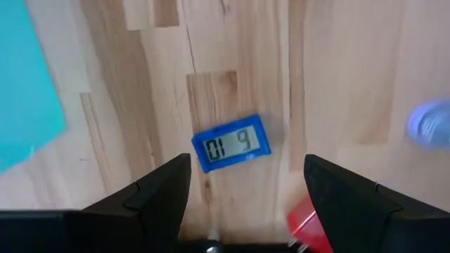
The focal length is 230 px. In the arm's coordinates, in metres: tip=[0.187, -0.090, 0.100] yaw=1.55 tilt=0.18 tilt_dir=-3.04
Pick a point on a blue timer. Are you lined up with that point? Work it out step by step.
Blue timer: at (232, 143)
Going straight down, the gripper lands at: (240, 133)
Offset right in the picture: about -0.007 m
Offset up in the picture: about -0.009 m
Picture right, in the arm's axes = (cos(yaw), sin(yaw)) = (cos(1.55), sin(1.55)) = (0.021, 1.000)
Picture up, in the arm's axes = (-sin(yaw), cos(yaw)) = (-1.000, 0.021)
Move = offset right * picture right + offset up * picture up = -0.007 * (0.021, 1.000) + (-0.009) * (-1.000, 0.021) = (0.009, -0.007) m
Target = tip + move = (0.187, -0.090) + (0.009, -0.007) = (0.196, -0.097) m
Distance to move = sqrt(0.009^2 + (-0.007)^2) = 0.011 m
Lined up (within 0.02 m)? 0.011 < 0.02, so yes
